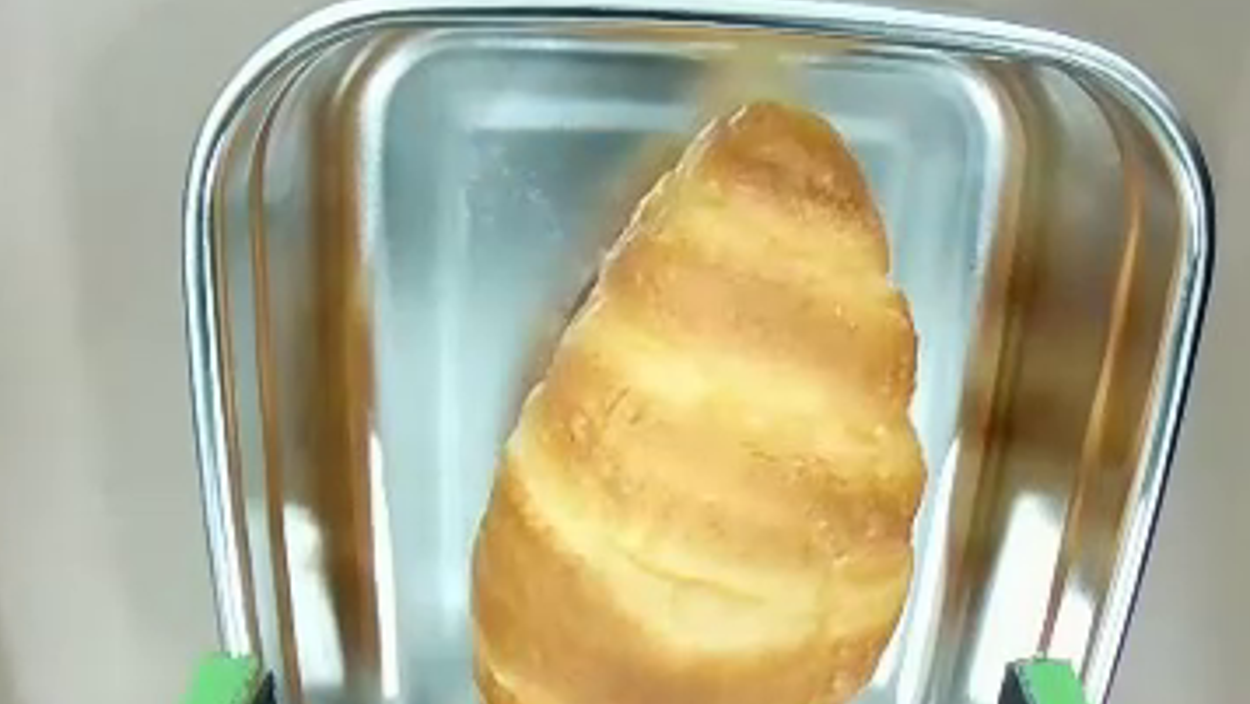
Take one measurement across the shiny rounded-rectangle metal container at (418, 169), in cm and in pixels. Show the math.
True size ≈ 12.7 cm
Edge pixels: (208, 521), (1150, 521)
Size in pixels = 1150 - 208 = 942 px
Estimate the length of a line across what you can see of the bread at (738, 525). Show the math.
True size ≈ 6.4 cm
Edge pixels: (519, 416), (901, 607)
Size in pixels = √((901 - 519)² + (607 - 416)²) = 427 px
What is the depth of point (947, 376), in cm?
21.1
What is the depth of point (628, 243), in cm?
18.3
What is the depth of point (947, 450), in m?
0.216
